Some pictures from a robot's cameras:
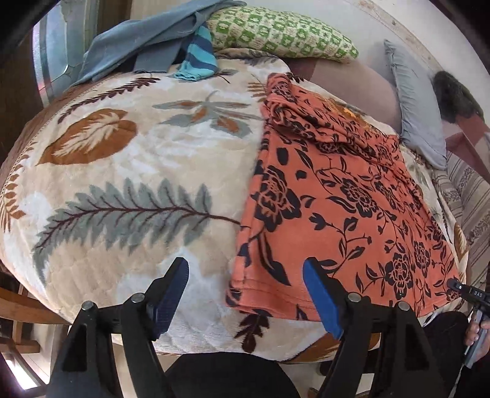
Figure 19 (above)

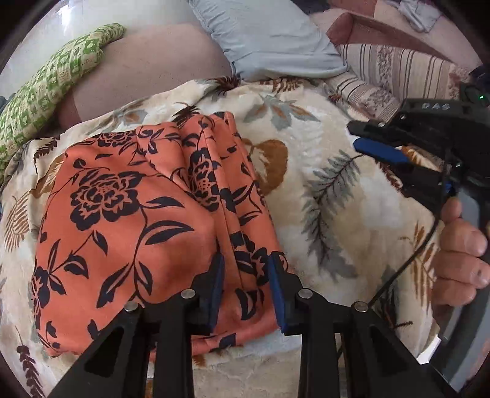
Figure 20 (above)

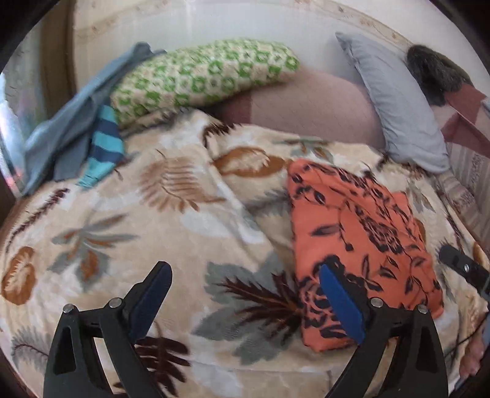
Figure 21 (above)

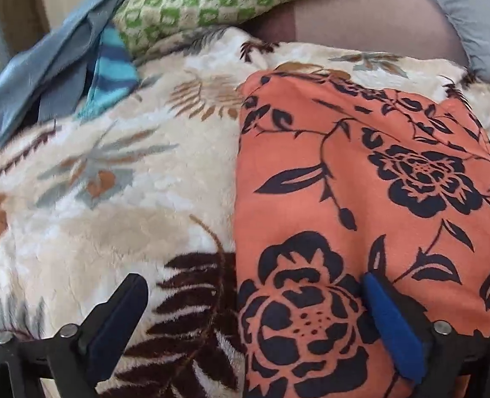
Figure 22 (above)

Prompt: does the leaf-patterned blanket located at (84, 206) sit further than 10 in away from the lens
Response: No.

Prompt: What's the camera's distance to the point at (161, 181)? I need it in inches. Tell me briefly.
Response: Approximately 8.2 in.

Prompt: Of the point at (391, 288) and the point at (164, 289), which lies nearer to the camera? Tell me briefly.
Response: The point at (391, 288) is the nearer one.

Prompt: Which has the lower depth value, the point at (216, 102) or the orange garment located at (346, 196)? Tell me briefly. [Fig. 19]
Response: The orange garment located at (346, 196), I think.

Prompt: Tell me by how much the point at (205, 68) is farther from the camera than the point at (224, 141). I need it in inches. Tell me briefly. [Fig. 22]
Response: Depth difference is 6.1 in.

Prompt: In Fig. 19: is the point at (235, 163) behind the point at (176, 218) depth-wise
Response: Yes.

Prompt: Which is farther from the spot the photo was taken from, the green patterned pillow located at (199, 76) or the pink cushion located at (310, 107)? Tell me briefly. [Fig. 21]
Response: The pink cushion is deeper.

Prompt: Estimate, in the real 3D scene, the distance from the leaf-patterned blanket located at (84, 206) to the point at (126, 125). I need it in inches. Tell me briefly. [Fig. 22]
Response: About 5.7 in.

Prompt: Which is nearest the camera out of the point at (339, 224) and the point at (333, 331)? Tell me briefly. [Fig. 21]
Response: The point at (333, 331) is in front.

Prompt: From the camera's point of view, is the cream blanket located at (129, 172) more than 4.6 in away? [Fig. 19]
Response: Yes.

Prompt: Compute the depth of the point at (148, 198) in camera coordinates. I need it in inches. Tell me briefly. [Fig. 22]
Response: The depth is 7.5 in.

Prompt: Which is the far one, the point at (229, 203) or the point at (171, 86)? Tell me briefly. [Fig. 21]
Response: The point at (171, 86), it's more distant.

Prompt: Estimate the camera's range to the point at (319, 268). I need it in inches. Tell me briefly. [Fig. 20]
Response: I'd estimate 5.4 in.

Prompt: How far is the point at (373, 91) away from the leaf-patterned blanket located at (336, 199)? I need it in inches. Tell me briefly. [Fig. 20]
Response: Roughly 17.4 in in a straight line.

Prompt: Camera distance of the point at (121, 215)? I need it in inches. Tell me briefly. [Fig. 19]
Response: Depth: 5.6 in.

